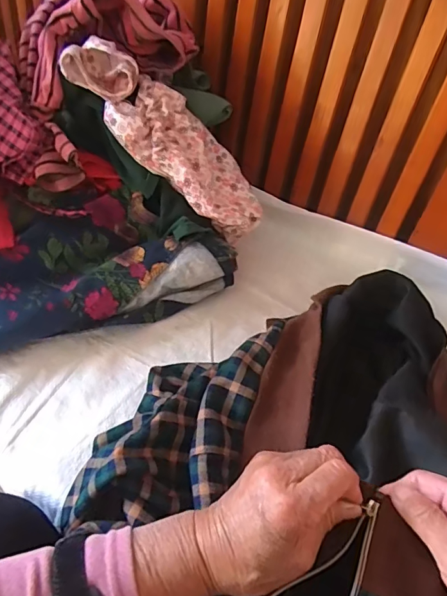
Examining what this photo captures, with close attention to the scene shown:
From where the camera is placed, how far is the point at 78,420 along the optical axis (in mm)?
450

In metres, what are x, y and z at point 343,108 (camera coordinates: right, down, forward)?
(0.149, -0.236, 0.538)

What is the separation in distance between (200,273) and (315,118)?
255 mm

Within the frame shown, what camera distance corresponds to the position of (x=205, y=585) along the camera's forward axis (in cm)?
27.8

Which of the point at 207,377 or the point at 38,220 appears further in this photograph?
the point at 38,220

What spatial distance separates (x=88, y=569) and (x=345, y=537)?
0.18 metres

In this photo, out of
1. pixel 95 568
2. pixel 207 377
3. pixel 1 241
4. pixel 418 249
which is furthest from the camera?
pixel 418 249

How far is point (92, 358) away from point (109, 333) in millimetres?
39

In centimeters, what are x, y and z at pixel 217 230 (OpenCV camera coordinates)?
(-0.8, -8.7, 55.7)

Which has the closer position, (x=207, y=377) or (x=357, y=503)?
(x=357, y=503)

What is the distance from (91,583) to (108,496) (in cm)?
12.0

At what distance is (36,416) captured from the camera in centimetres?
45.0

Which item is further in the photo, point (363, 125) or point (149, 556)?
point (363, 125)

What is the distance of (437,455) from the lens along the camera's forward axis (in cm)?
39.2

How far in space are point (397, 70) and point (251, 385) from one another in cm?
38.8

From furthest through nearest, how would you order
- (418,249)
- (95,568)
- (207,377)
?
(418,249), (207,377), (95,568)

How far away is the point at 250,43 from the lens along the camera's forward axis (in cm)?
56.3

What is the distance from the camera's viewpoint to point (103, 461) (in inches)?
14.64

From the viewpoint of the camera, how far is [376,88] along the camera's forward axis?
50.8 cm

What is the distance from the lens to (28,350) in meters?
0.49

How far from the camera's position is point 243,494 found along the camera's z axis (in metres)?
0.29

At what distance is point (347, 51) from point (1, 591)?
59.2cm

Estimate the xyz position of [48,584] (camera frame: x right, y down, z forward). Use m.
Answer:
(-0.107, 0.175, 0.263)
